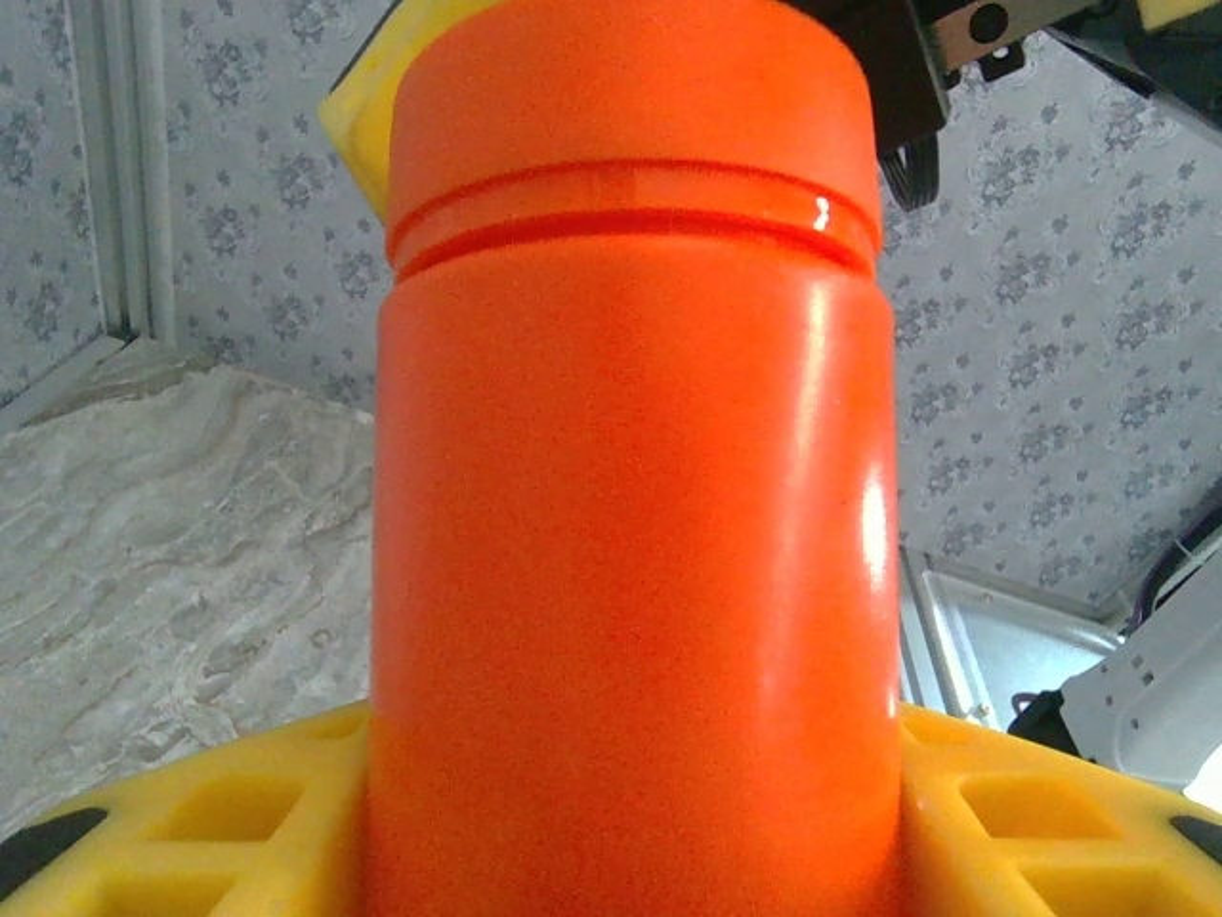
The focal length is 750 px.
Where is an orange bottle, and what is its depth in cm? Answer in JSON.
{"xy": [634, 530], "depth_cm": 5.3}
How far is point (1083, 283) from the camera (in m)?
0.607
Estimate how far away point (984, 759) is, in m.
0.070
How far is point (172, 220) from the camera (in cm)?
63.4
